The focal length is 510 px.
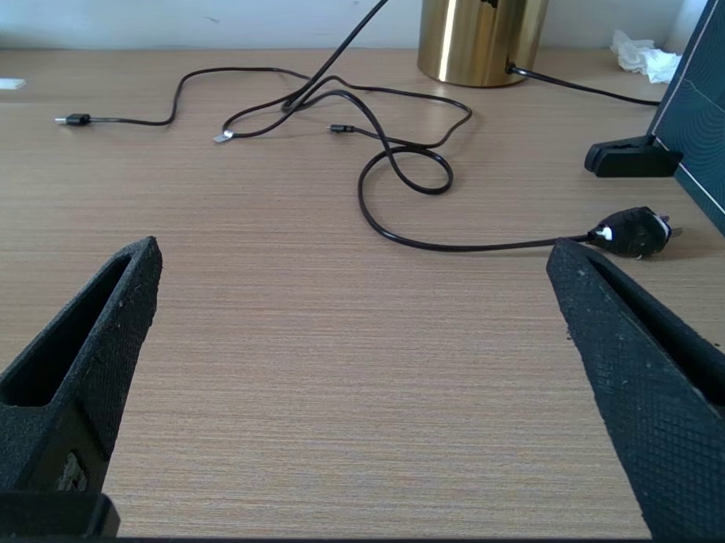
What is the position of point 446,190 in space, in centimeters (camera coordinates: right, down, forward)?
(6.1, -6.0, 38.1)

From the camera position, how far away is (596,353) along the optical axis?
10.7 centimetres

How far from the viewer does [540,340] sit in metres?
0.281

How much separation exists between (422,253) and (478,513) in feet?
0.532

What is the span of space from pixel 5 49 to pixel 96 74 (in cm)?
16.1

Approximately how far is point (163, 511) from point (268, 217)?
20.3 cm

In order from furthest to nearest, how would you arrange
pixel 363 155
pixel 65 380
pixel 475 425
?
pixel 363 155
pixel 475 425
pixel 65 380

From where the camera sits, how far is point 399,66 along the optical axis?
0.550m

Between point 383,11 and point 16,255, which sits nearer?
point 16,255

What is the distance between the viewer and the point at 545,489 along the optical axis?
0.720 ft

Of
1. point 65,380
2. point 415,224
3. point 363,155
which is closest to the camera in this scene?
point 65,380

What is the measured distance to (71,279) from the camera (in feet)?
0.976

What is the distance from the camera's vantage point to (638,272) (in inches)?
12.92

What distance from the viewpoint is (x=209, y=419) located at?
0.234 metres

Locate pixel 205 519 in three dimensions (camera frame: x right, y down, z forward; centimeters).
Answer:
(-6.3, 10.0, 20.0)

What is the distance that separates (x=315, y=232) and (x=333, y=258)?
3.0cm

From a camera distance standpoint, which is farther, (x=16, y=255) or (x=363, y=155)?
(x=363, y=155)

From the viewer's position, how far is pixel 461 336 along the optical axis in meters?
0.280

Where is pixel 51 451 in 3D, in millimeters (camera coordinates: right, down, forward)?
(-42, 25, 65)

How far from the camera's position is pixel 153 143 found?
1.394 ft

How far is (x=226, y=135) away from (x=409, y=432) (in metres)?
0.307

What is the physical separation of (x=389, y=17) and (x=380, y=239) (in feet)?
1.160

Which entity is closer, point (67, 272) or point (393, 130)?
point (67, 272)
